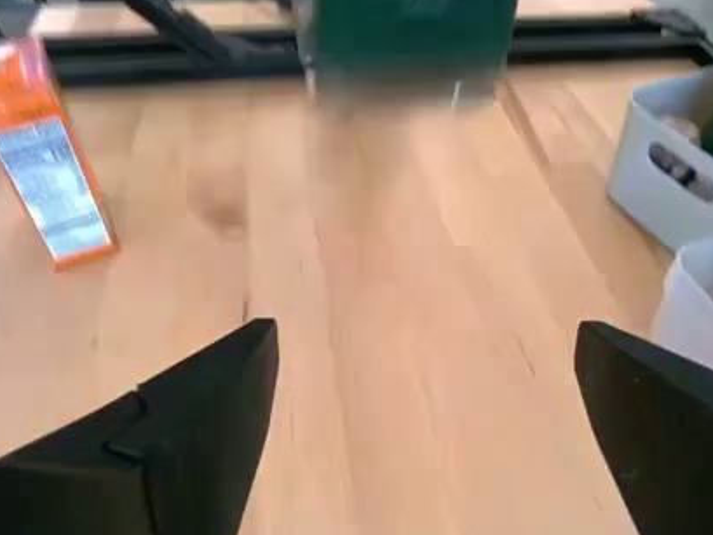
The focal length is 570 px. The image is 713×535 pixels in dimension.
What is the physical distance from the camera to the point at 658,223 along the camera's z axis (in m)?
0.396

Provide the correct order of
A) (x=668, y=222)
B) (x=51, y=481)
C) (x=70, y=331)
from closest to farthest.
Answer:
(x=51, y=481) < (x=70, y=331) < (x=668, y=222)

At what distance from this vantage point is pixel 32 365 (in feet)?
1.088

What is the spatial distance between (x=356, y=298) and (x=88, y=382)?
163 mm

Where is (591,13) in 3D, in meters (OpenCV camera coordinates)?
(0.279, -0.302, 0.648)

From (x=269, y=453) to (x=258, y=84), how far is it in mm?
371

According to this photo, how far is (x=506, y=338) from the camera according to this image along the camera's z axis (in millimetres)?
347

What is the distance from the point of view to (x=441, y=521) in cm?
27.4

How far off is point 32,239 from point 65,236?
5.4cm

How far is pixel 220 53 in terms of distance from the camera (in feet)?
1.743

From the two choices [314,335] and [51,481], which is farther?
[314,335]

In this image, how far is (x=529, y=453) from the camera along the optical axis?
297 mm

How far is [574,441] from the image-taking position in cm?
30.2

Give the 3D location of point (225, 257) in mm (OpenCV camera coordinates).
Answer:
(-89, -7, 390)

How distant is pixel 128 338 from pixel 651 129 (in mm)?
365

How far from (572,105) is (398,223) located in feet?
0.795

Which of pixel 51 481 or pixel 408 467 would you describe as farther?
pixel 408 467

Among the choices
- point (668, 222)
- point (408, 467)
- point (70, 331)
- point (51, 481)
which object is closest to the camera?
point (51, 481)

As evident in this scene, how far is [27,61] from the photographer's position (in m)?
0.318

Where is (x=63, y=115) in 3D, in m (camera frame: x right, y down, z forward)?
(-0.162, -0.084, 0.317)

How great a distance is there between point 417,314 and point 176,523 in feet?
0.974

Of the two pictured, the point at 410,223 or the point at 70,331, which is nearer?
the point at 70,331

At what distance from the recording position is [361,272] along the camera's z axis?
382mm
